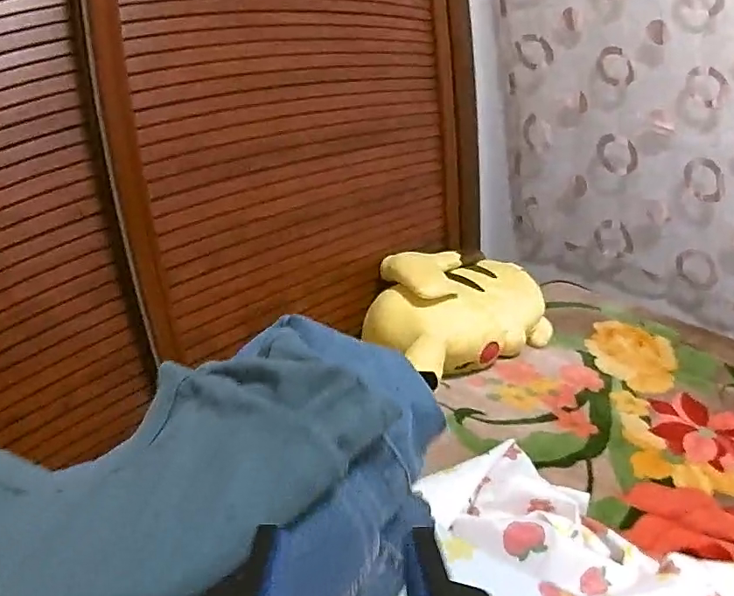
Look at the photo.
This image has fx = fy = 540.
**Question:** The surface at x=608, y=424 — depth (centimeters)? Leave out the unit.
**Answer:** 80.5

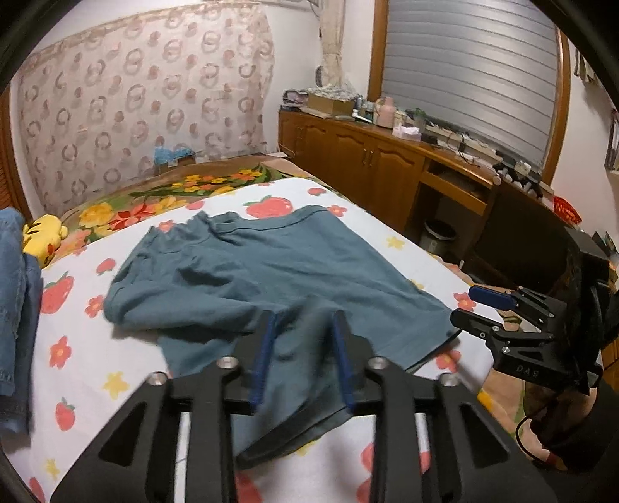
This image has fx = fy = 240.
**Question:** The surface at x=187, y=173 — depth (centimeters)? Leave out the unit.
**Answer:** 115.6

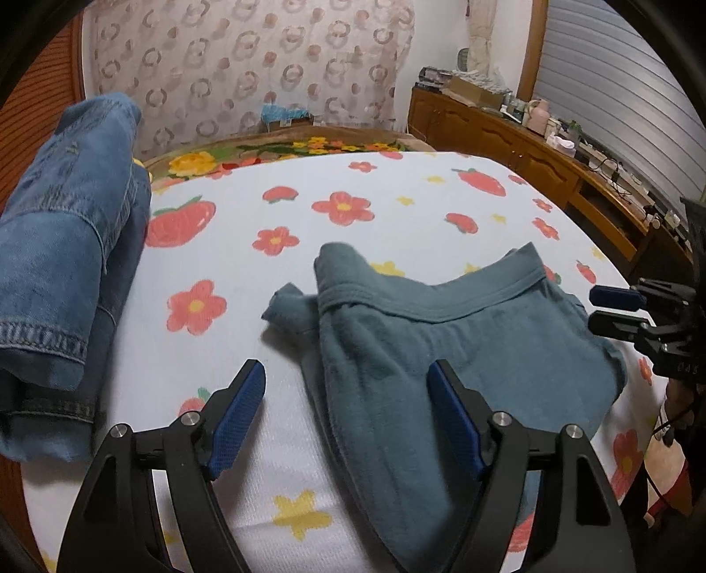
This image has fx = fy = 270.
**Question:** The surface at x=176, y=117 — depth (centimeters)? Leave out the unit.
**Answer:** 125.8

